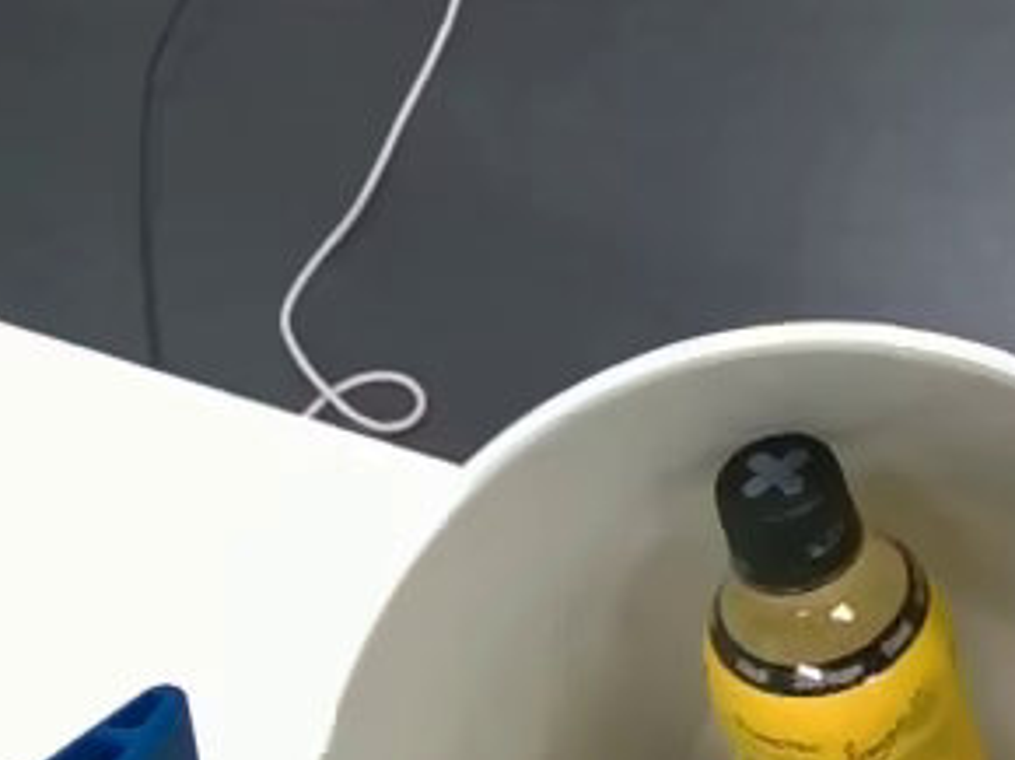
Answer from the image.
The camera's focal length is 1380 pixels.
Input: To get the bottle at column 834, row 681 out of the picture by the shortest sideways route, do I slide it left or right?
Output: right
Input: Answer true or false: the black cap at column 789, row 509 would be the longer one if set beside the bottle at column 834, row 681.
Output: false
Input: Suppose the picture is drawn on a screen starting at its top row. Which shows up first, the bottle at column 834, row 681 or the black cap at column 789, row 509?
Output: the black cap
